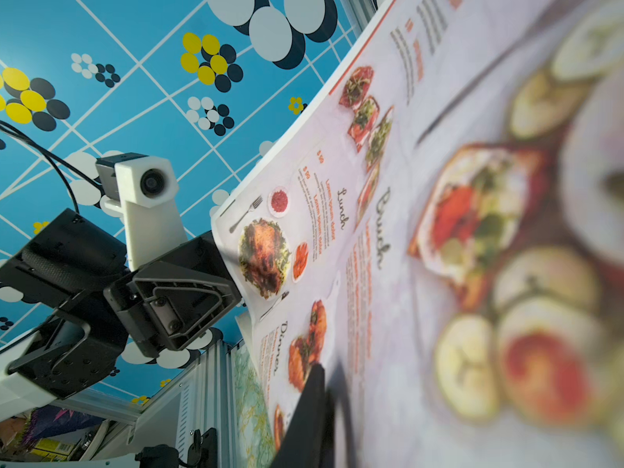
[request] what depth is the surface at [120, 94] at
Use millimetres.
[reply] 453 millimetres
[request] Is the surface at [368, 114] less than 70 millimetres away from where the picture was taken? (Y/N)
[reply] N
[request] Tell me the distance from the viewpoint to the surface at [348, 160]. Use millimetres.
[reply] 133 millimetres
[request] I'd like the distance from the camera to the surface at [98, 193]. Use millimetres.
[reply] 512 millimetres
